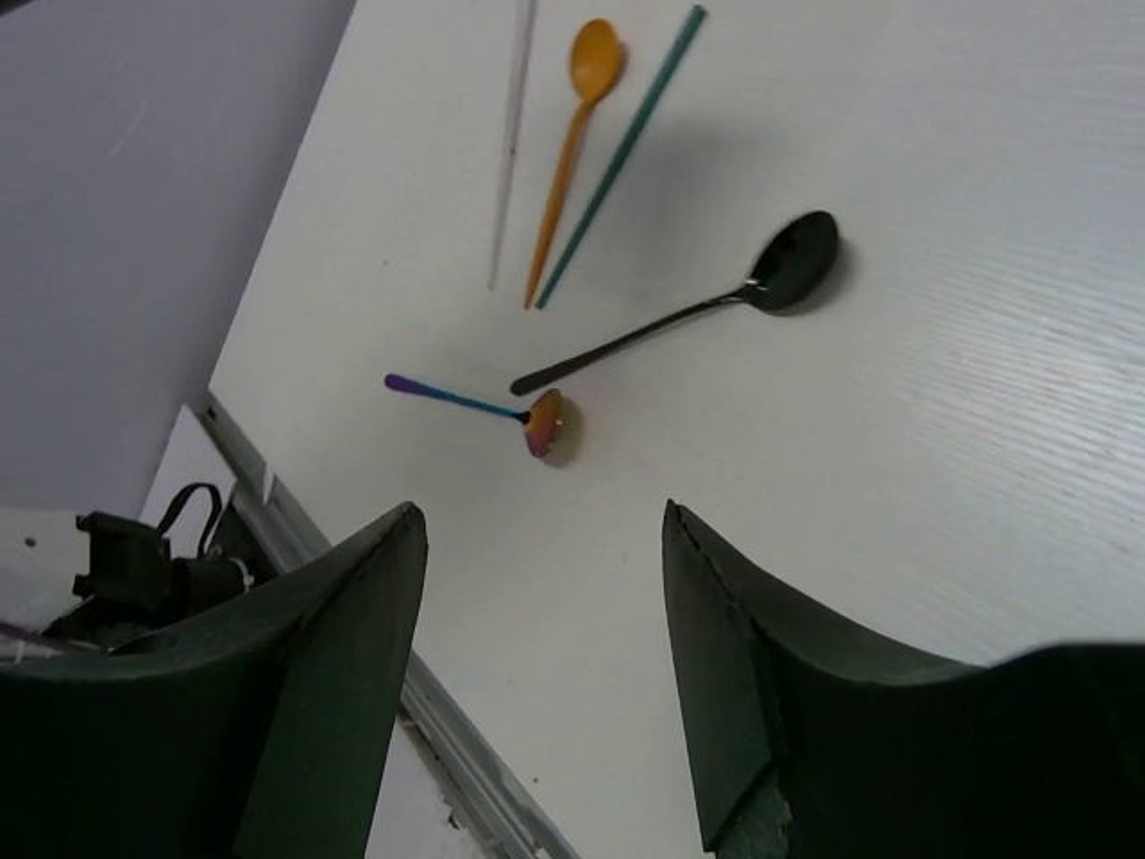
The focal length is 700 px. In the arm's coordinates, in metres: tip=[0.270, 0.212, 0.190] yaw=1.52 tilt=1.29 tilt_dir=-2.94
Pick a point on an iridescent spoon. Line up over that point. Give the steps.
Iridescent spoon: at (542, 421)
Where the gripper would land: (847, 587)
Gap right in the image ≈ -0.148 m
Gap up in the image ≈ 0.097 m
Image right, in the arm's axes = (cos(yaw), sin(yaw)) = (cos(1.52), sin(1.52)) = (0.051, 0.999)
Image up, in the arm's axes = (-sin(yaw), cos(yaw)) = (-0.999, 0.051)
Move = gap right * image right + gap up * image up = -0.148 * (0.051, 0.999) + 0.097 * (-0.999, 0.051) = (-0.104, -0.143) m
New position = tip + move = (0.270, 0.212) + (-0.104, -0.143) = (0.166, 0.069) m
Distance to move = sqrt((-0.104)^2 + (-0.143)^2) = 0.177 m
Lined up before moving (within 0.02 m)? 0.177 >= 0.02, so no
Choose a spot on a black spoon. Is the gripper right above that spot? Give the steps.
Black spoon: at (797, 258)
Where the gripper would land: (847, 587)
Gap right in the image ≈ 0.002 m
Gap up in the image ≈ 0.137 m
Image right, in the arm's axes = (cos(yaw), sin(yaw)) = (cos(1.52), sin(1.52)) = (0.051, 0.999)
Image up, in the arm's axes = (-sin(yaw), cos(yaw)) = (-0.999, 0.051)
Move = gap right * image right + gap up * image up = 0.002 * (0.051, 0.999) + 0.137 * (-0.999, 0.051) = (-0.137, 0.009) m
New position = tip + move = (0.270, 0.212) + (-0.137, 0.009) = (0.133, 0.221) m
Distance to move = sqrt((-0.137)^2 + 0.009^2) = 0.137 m
Lined up (within 0.02 m)? 0.137 >= 0.02, so no
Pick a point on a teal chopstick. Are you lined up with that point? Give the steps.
Teal chopstick: at (614, 170)
Where the gripper would land: (847, 587)
Gap right in the image ≈ -0.103 m
Gap up in the image ≈ 0.242 m
Image right, in the arm's axes = (cos(yaw), sin(yaw)) = (cos(1.52), sin(1.52)) = (0.051, 0.999)
Image up, in the arm's axes = (-sin(yaw), cos(yaw)) = (-0.999, 0.051)
Move = gap right * image right + gap up * image up = -0.103 * (0.051, 0.999) + 0.242 * (-0.999, 0.051) = (-0.247, -0.091) m
New position = tip + move = (0.270, 0.212) + (-0.247, -0.091) = (0.023, 0.121) m
Distance to move = sqrt((-0.247)^2 + (-0.091)^2) = 0.263 m
Lined up (within 0.02 m)? 0.263 >= 0.02, so no
